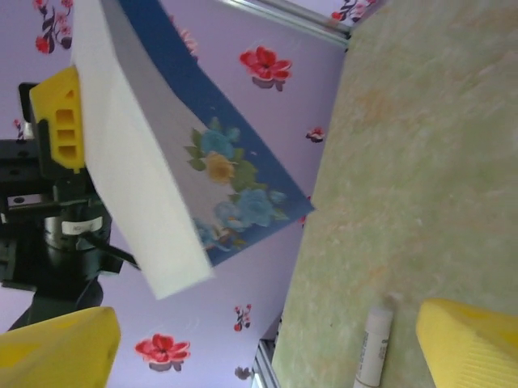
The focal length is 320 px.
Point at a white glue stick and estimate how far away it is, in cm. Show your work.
Position in the image: (380, 317)
Edge pixels: (363, 344), (386, 349)
Apparent size = sqrt((386 - 363)^2 + (349 - 344)^2) = 24 px
Real size ≈ 2.4 cm
Depth = focal length * real size / apparent size = 320 * 2.4 / 24 = 32.0 cm
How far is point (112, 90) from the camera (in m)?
0.157
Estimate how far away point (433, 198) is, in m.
0.331
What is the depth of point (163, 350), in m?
0.699
